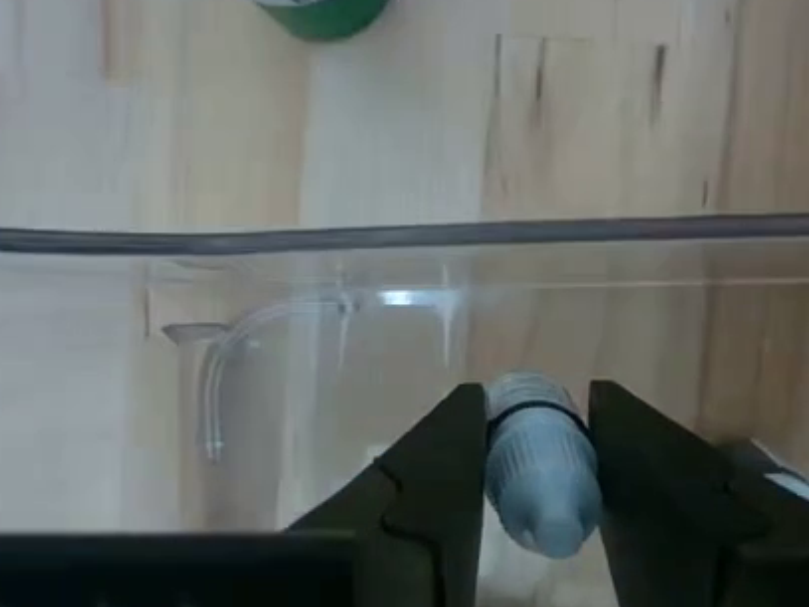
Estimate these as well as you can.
### Lateral offset, tool tip to the pale grey cap, in millimetres? Roughly is fine. Answer in a sentence.
Laterally, the pale grey cap lies away from the gripper tips by 2 mm left.

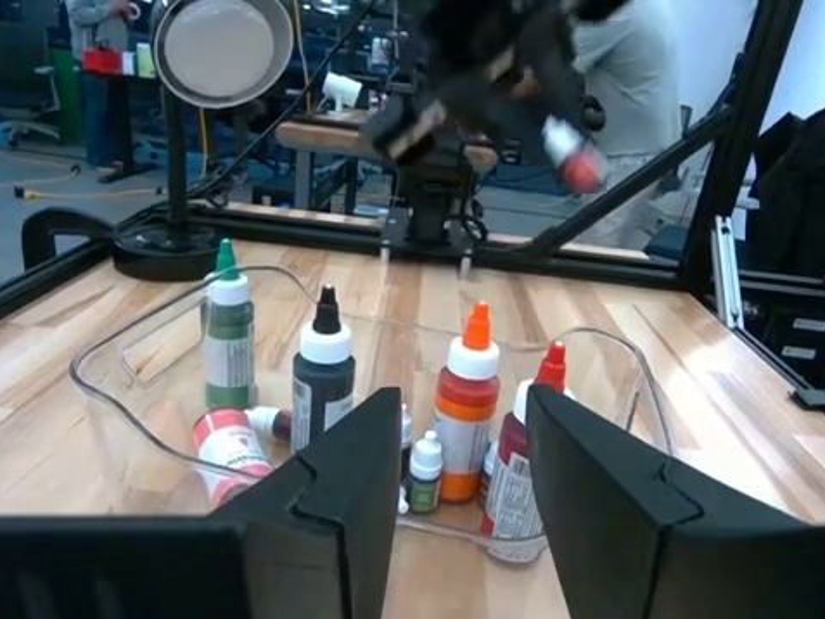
### Lateral offset, tool tip to the red cap near [552, 365], in millimetres? Roughly is fine. Answer in a sentence.
Laterally, the red cap near [552, 365] lies away from the gripper tips by 53 mm right.

